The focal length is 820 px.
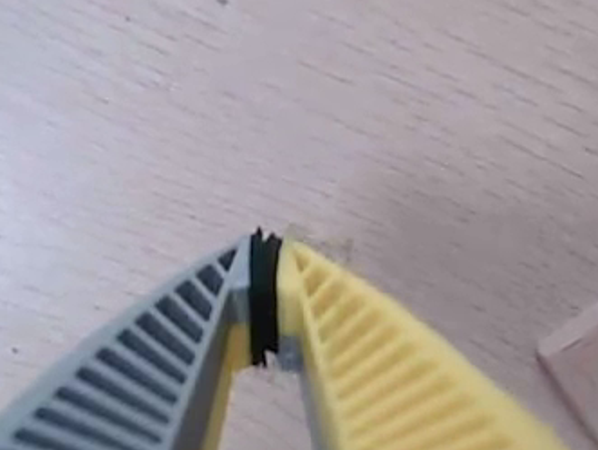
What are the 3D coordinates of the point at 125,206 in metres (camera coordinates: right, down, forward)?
(-0.033, -0.004, 0.158)

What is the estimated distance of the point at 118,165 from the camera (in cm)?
15.7

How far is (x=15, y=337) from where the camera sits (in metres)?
0.163

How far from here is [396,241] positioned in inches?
6.18

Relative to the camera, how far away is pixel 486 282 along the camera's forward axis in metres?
0.158

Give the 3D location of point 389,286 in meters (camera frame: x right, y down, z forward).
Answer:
(0.017, 0.012, 0.159)

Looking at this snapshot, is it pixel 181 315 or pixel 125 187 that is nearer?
pixel 181 315

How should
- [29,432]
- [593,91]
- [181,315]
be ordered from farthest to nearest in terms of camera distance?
1. [593,91]
2. [181,315]
3. [29,432]

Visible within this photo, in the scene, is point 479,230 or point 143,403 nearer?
point 143,403

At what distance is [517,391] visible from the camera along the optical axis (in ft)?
0.530

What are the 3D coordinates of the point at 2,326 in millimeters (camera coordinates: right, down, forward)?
(-57, 19, 162)

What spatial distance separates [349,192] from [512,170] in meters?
0.031

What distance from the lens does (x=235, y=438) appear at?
0.540 ft

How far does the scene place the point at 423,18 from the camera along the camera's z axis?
15.0 cm

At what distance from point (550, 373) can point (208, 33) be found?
0.299 feet

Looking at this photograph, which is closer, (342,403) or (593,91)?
(342,403)

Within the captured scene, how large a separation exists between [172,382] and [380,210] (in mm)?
69

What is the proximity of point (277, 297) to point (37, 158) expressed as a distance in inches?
2.48

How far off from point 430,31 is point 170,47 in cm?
4.9

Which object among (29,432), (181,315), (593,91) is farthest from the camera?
(593,91)

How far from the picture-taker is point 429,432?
0.092m

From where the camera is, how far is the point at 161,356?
101mm

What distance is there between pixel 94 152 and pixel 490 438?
3.78 inches
